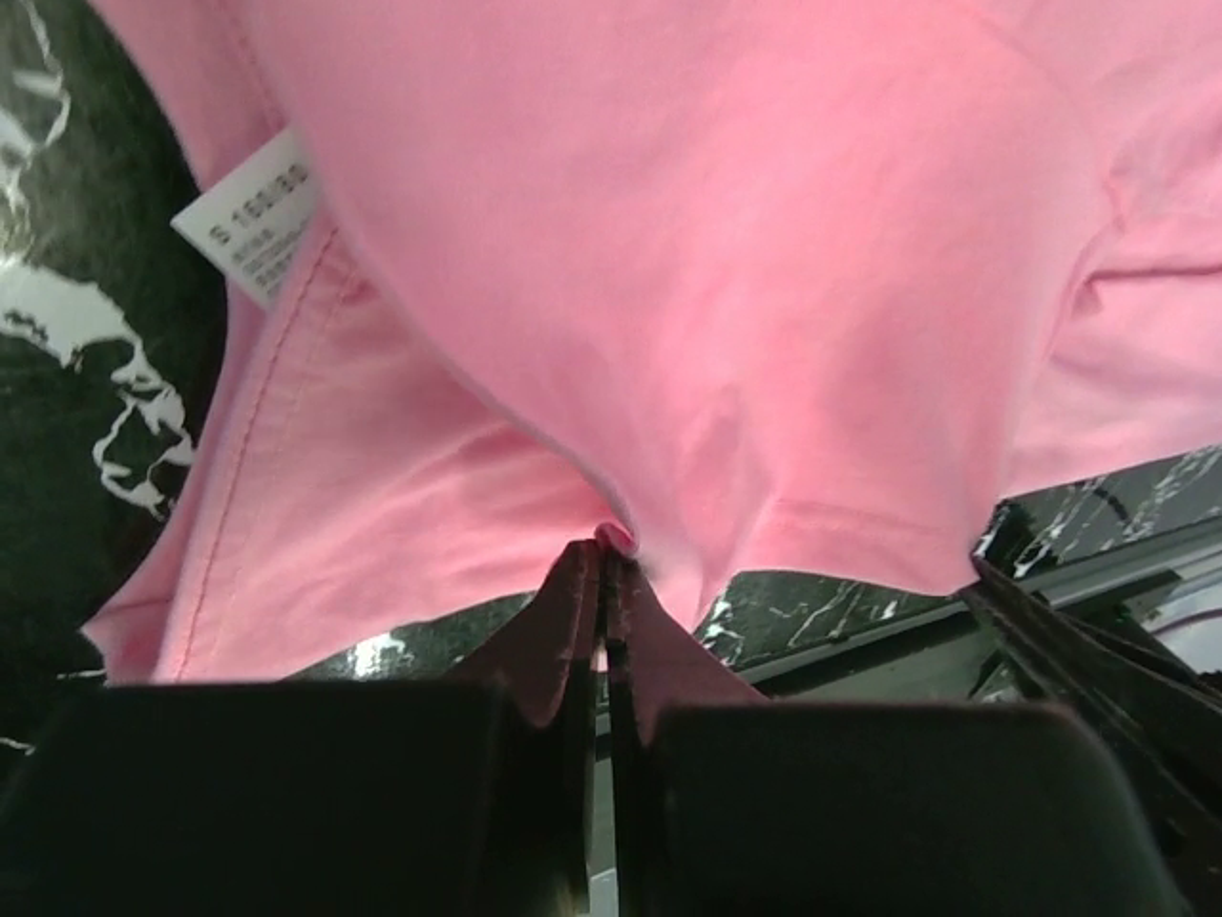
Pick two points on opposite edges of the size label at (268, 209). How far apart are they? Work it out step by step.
Physical size ≈ 2.3 cm
Endpoints: (218, 265), (308, 166)
Apparent size = √((308 − 218)² + (265 − 166)²) = 134 px
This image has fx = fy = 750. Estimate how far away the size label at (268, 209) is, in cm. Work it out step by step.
Distance = focal length × physical size / apparent size = 750 × 2.3 / 134 = 12.9 cm
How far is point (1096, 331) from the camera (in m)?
0.26
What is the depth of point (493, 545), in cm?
18.7
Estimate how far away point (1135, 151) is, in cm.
20.1
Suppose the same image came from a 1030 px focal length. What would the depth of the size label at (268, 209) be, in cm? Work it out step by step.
Distance = focal length × physical size / apparent size = 1030 × 2.3 / 134 = 17.7 cm
